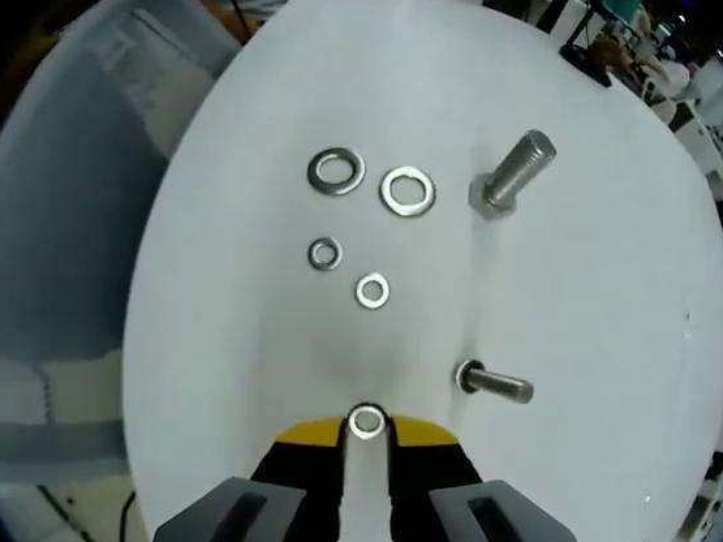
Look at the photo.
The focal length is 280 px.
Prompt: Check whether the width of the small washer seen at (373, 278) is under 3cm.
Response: yes

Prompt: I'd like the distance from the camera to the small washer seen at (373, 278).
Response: 15.1cm

